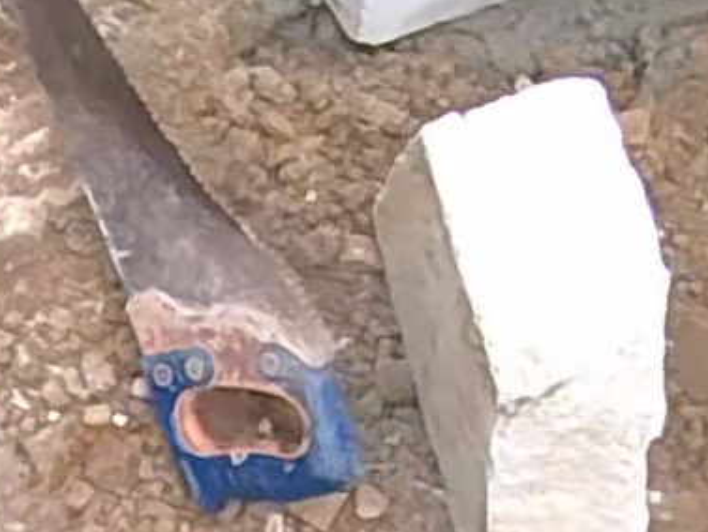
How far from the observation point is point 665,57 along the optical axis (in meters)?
0.906

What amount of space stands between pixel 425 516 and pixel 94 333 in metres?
0.240

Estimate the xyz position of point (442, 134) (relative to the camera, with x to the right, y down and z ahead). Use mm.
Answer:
(43, -67, 650)

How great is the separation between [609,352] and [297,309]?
17.2 cm

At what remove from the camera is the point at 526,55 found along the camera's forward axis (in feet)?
2.869

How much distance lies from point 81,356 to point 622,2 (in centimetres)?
43.8

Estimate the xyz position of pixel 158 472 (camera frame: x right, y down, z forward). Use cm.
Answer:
(-12.3, 13.1, 77.2)

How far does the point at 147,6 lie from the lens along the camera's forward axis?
0.902 metres

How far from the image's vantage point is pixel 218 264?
28.69 inches

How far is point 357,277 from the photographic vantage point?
31.67 inches

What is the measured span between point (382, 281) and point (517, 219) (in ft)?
0.588

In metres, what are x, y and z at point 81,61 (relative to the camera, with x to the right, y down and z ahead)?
(-0.167, -0.127, 0.747)

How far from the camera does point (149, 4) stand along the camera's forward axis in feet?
2.956

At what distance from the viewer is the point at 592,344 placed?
621 mm

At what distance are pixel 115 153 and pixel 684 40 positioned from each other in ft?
1.347

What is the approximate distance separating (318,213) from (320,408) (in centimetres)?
16.7

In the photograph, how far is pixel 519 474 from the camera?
663 millimetres

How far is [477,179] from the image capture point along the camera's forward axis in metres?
0.642
